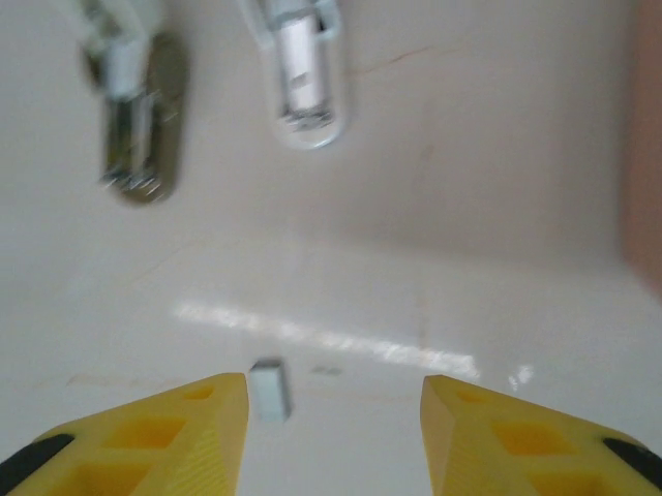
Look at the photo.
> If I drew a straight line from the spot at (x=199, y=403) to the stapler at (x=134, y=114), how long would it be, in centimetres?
Roughly 11.6 cm in a straight line.
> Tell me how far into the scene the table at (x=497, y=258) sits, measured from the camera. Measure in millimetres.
152 mm, roughly.
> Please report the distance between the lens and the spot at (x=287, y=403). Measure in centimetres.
Close to 18.0 cm.
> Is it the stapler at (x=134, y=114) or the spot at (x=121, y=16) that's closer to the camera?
The spot at (x=121, y=16), by the look of it.
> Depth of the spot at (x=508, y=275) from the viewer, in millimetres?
That's 152 mm.
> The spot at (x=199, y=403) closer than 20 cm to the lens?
yes
